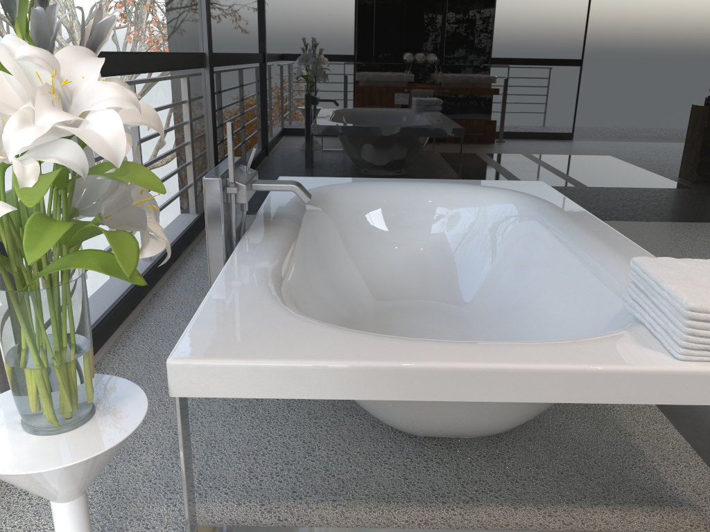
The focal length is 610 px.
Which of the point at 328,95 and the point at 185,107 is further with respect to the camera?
the point at 185,107

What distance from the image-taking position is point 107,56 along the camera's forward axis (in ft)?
7.78

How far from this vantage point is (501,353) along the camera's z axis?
4.20ft

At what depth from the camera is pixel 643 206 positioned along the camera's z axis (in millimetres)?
4328

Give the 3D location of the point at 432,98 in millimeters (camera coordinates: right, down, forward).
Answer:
(515, -1074, 4092)

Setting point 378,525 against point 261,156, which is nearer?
point 378,525

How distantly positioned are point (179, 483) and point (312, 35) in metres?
3.11

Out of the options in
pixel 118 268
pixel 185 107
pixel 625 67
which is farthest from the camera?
pixel 185 107

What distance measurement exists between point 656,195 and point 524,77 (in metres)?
1.27

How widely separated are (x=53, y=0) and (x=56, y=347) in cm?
1166

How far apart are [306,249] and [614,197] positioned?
9.54 feet

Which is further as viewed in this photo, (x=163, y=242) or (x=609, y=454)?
(x=609, y=454)

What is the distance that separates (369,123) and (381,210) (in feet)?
4.63

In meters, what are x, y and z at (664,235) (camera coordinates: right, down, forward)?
(2.03, -0.16, 4.03)

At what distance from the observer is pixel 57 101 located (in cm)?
83

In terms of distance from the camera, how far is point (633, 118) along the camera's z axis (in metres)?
4.14

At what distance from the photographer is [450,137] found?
4174 millimetres

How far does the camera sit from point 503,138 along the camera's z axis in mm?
4178

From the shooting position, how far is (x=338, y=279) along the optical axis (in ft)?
8.62

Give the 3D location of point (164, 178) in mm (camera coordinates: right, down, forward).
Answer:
(-1641, -703, 5301)

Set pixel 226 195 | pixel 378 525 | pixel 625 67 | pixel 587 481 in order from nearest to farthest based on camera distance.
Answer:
pixel 378 525, pixel 587 481, pixel 226 195, pixel 625 67

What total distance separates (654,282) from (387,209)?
165 cm

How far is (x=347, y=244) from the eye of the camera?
2813mm
